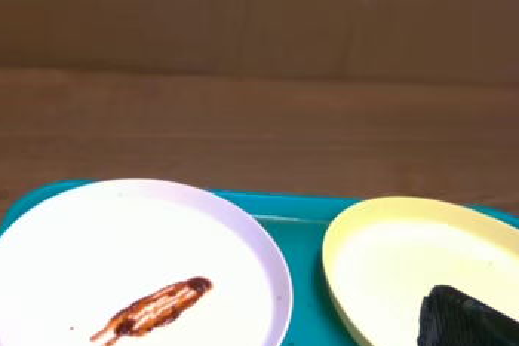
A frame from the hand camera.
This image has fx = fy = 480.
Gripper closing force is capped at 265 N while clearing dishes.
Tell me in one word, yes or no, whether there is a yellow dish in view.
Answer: yes
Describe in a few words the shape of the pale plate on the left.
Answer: round
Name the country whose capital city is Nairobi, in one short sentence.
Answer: Nairobi is the capital of Kenya.
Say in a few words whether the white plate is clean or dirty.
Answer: dirty, smeared with sauce
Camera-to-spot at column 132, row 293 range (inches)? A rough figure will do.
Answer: 12 in
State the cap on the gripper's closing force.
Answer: 265 N
